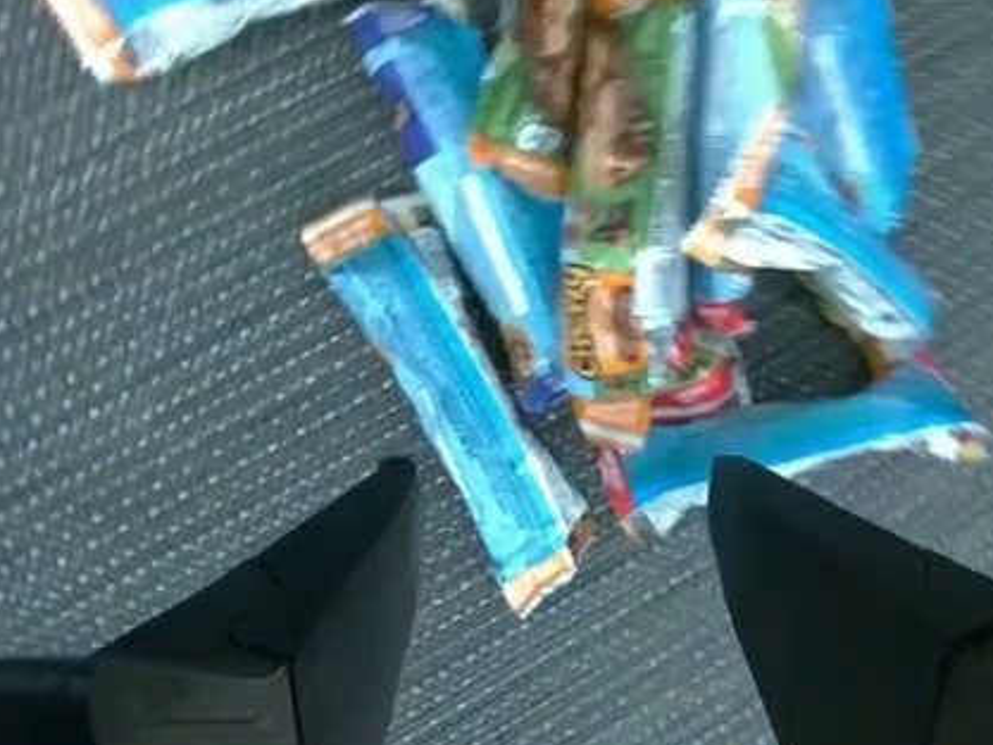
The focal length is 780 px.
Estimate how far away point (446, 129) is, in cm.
23.0
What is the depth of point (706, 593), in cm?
27.3
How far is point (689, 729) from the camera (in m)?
0.275
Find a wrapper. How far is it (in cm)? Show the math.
Pixel: (379, 255)
Edges: (353, 205), (567, 579)
Apparent size = √((567 − 353)² + (579 − 205)²) = 431 px
True size ≈ 13.6 cm
Depth = focal length × true size ÷ apparent size = 780 × 13.6 ÷ 431 = 24.6 cm
